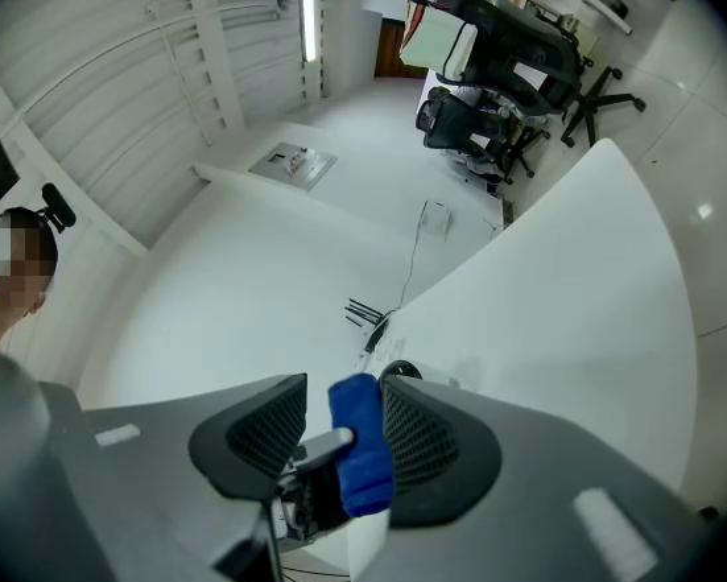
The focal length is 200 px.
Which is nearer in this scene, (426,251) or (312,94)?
(426,251)

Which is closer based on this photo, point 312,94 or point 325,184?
point 325,184

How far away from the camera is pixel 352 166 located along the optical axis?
1385mm

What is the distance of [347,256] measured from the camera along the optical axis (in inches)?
52.88

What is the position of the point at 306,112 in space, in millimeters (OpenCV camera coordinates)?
(-716, -2364, 2015)

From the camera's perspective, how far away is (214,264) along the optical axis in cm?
118.2

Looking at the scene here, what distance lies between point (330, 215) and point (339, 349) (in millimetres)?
873

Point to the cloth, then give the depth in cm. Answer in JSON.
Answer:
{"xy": [360, 445], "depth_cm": 18.4}

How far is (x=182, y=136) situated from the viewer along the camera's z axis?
3.399 ft

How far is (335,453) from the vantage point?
18.7cm

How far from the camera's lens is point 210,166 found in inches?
49.04

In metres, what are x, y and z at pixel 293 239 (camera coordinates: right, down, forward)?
(-0.494, -0.364, 1.331)

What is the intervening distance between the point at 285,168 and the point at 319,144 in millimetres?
424

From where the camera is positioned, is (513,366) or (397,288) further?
(397,288)

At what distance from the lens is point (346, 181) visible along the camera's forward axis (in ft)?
4.333

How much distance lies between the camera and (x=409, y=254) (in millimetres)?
1291

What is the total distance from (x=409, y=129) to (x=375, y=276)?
2048 millimetres

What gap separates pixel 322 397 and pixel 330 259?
862 mm
